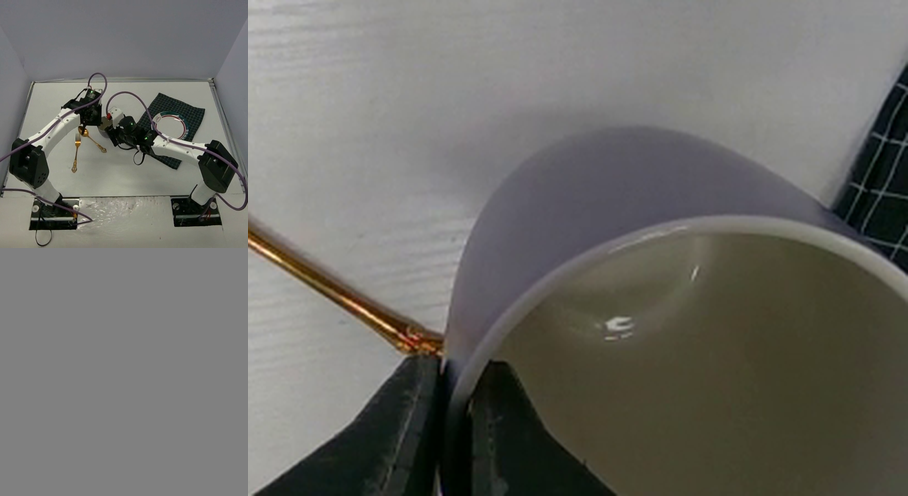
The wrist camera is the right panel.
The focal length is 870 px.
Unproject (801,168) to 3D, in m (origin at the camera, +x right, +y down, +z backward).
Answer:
(0.071, -0.026, -0.288)

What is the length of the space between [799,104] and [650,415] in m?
0.127

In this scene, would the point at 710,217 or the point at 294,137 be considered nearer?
the point at 710,217

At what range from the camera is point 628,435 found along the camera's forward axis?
19.8 centimetres

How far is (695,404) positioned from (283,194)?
0.139m

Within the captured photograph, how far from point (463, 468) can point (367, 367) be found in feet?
0.530

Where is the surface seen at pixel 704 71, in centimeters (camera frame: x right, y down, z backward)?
(3.8, -5.4, -27.2)

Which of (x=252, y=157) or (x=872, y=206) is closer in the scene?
(x=252, y=157)

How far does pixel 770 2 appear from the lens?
0.885 ft

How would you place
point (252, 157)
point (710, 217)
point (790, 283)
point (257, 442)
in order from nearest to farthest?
point (710, 217) → point (790, 283) → point (252, 157) → point (257, 442)

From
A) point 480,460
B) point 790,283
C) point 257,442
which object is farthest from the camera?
point 257,442

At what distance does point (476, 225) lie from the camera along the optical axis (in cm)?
26.3

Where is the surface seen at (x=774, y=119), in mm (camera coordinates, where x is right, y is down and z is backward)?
(61, -40, -281)

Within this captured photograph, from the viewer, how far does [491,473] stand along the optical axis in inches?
3.55

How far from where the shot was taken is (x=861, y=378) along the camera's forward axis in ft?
0.522

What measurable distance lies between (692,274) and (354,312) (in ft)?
0.372

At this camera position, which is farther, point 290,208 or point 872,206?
point 872,206

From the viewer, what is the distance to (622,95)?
269mm

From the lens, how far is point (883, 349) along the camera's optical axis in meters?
0.151

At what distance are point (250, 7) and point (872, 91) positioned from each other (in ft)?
0.630

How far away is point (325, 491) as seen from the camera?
8.4 centimetres

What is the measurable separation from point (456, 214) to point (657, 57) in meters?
0.078

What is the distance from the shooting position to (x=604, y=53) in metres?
0.264
